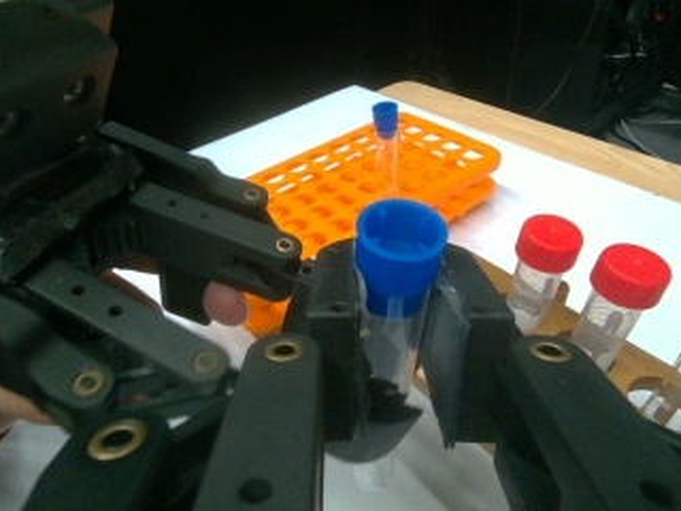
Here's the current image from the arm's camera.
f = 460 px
Input: Which has more distance from the camera: the surface at (1,463) or the surface at (441,386)?
A) the surface at (1,463)
B) the surface at (441,386)
Output: A
Input: Which has more distance from the camera: the surface at (473,50) or the surface at (141,237)?
A) the surface at (141,237)
B) the surface at (473,50)
Output: B
Input: Which has more distance from the camera: the surface at (101,54) or the surface at (371,265)?
A) the surface at (371,265)
B) the surface at (101,54)
Output: B
Input: What is the depth value of the surface at (267,135)?
A) 54 centimetres
B) 26 centimetres
Output: A
